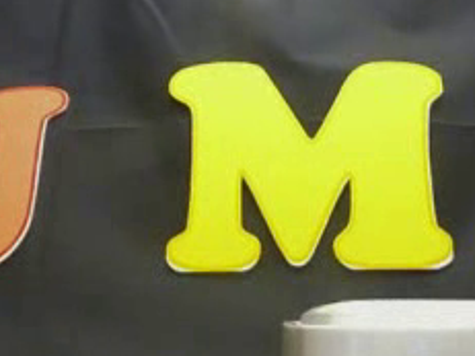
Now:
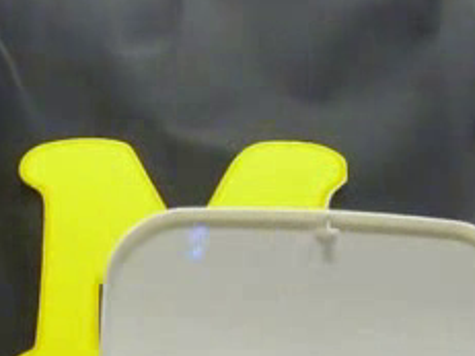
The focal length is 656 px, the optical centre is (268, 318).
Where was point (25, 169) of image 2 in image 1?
[173, 88]
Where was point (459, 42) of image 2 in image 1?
out of view
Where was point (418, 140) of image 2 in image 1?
out of view
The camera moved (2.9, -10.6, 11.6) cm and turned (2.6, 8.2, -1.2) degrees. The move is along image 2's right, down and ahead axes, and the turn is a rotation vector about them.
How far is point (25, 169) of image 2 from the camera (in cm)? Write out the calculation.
Match in image 1: (173, 88)
Lens distortion: too large to triangulate
Estimated depth ≈ 58.3 cm
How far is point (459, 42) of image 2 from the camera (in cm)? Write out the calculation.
Match in image 1: out of view, so can't triangulate
Estimated depth ≈ 67.2 cm
